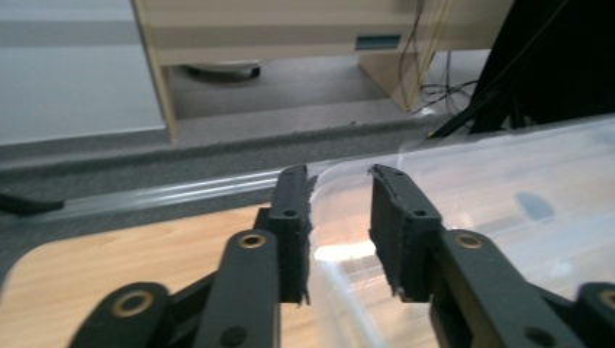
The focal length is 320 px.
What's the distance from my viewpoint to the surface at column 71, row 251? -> Its depth is about 28.6 cm.
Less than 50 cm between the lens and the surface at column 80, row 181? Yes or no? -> no
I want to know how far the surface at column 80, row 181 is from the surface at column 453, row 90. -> ~175.8 cm
